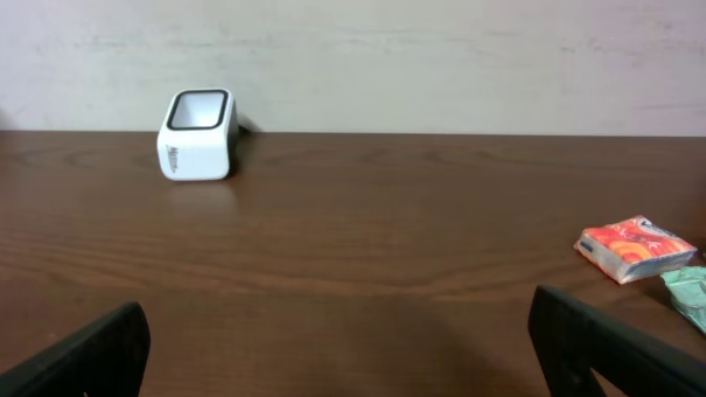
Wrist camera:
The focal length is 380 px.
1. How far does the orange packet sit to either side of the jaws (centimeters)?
right: 25.5
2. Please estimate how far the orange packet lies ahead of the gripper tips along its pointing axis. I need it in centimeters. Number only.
19.8
